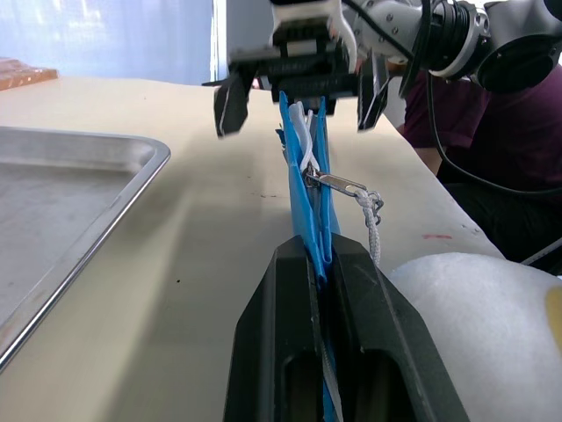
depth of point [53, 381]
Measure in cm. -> Approximately 12.9 cm.
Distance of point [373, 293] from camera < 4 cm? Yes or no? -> no
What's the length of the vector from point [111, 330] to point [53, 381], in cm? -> Straight line: 2.7 cm.
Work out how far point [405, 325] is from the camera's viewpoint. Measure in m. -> Close to 0.063 m.
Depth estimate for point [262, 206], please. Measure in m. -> It's 0.255 m away.
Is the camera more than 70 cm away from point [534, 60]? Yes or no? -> no
